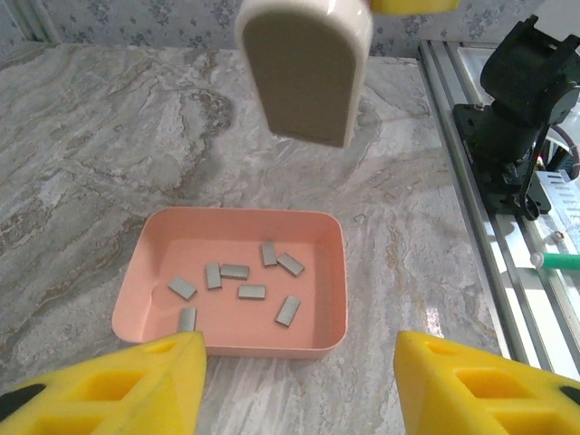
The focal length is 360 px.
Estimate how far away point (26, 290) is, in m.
0.33
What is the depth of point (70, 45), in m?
0.63
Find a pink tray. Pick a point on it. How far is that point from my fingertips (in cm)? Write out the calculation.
Where the fingertips would meet: at (299, 351), depth ≈ 9.3 cm
Pink tray: at (182, 239), depth ≈ 36.5 cm
Ahead = object depth − fingertip depth = 36.5 − 9.3 = 27.2 cm
Right of the fingertips ≈ -11.6 cm
Down from the fingertips ≈ -1.3 cm
Distance = √(ahead² + right² + down²) = √(27.2² + (-11.6)² + (-1.3)²) = 29.6 cm
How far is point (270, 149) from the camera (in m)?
0.46
